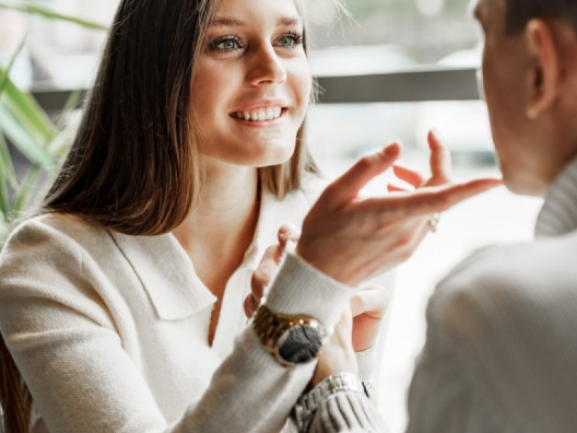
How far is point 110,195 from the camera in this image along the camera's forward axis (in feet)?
4.94

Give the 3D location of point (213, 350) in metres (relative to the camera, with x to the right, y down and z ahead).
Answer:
(-0.11, 0.20, 1.52)

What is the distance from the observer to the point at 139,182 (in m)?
1.48

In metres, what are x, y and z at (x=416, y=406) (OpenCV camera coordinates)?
(0.10, 0.15, 0.82)

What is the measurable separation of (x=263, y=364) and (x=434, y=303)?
36cm

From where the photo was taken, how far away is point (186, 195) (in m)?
1.49

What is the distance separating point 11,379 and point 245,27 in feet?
2.03

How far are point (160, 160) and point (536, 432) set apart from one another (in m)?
0.85

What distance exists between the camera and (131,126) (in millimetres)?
1466

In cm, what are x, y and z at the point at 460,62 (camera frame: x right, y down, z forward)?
(33, -29, 193)

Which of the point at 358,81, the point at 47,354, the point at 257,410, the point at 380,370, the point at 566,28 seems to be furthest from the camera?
the point at 358,81

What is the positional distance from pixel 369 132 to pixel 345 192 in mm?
1218

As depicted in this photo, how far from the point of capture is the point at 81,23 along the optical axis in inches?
81.7

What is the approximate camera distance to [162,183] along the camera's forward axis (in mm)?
1474

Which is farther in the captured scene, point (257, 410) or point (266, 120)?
point (266, 120)

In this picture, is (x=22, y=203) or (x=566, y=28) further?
(x=22, y=203)

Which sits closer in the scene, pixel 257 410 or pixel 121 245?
pixel 257 410

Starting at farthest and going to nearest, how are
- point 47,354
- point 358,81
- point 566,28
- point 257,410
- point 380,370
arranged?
point 358,81
point 380,370
point 47,354
point 257,410
point 566,28

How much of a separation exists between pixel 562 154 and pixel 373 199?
23cm

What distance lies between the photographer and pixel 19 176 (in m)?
3.26

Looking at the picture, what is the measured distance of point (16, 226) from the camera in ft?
4.89

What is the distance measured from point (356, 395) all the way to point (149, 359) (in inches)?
17.3

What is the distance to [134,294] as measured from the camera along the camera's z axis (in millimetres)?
1460
